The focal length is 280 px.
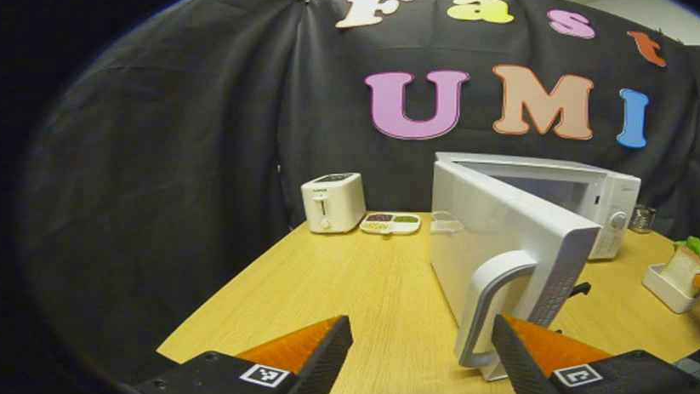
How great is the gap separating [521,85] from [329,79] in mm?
589

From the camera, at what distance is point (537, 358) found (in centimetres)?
6.8

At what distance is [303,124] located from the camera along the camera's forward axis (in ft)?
2.76

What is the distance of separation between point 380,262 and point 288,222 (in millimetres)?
550

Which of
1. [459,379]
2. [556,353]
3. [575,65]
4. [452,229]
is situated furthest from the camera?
[575,65]

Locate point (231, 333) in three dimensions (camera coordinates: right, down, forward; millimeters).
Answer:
(-173, 194, 299)

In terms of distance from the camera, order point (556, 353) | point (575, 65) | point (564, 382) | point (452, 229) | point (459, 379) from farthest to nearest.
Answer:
point (575, 65)
point (452, 229)
point (459, 379)
point (556, 353)
point (564, 382)

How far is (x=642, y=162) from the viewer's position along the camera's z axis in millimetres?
513

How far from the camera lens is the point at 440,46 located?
67.2 cm

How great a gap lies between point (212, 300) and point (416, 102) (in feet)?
2.45

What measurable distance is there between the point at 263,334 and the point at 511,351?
31.1 centimetres

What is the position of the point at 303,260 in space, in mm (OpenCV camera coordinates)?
(-98, 140, 527)

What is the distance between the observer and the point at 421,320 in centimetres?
31.8

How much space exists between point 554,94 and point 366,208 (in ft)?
2.45

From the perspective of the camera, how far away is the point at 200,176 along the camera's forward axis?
597 mm

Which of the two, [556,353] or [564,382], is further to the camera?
[556,353]

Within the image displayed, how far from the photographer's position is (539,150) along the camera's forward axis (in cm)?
66.7

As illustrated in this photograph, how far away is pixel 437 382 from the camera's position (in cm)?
20.4

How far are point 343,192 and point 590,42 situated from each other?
0.98 m

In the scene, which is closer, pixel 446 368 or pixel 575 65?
pixel 446 368

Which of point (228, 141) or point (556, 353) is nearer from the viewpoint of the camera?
point (556, 353)

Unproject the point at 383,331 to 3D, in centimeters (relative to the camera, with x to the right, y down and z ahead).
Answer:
(3.3, 19.1, 30.3)

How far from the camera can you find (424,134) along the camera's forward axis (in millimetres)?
767
